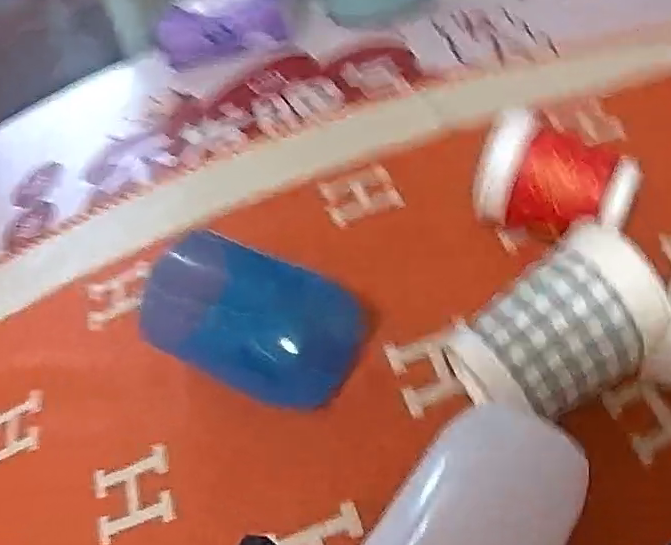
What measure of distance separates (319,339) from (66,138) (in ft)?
1.510

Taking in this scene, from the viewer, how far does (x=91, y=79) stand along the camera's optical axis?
2.308 ft

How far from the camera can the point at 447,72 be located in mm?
510

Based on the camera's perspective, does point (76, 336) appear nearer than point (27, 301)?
Yes

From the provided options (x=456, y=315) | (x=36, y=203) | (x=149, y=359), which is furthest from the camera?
(x=36, y=203)

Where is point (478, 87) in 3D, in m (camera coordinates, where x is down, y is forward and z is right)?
(-0.155, 0.484, 0.111)

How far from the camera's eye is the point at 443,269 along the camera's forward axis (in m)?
0.353

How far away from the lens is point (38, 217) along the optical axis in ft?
1.672

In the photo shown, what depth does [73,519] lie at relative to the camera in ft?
0.974

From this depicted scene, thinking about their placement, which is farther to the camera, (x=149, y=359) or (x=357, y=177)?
(x=357, y=177)

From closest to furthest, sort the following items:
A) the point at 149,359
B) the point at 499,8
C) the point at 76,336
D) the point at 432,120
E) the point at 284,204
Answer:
the point at 149,359 → the point at 76,336 → the point at 284,204 → the point at 432,120 → the point at 499,8

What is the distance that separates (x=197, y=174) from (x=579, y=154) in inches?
11.57

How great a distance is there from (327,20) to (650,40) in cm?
33.7

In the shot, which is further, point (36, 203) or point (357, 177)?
point (36, 203)

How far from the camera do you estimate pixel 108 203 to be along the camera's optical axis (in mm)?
489

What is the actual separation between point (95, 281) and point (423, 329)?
9.61 inches

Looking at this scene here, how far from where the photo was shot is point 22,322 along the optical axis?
41.7 cm

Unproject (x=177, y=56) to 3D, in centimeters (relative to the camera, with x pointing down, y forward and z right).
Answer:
(-23.4, 62.2, -17.7)

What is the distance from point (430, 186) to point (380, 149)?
0.061m

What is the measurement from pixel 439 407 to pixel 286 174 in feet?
0.745

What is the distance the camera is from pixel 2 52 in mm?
668

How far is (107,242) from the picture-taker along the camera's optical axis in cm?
45.1

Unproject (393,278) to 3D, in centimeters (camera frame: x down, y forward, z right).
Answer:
(0.3, 35.6, 3.3)
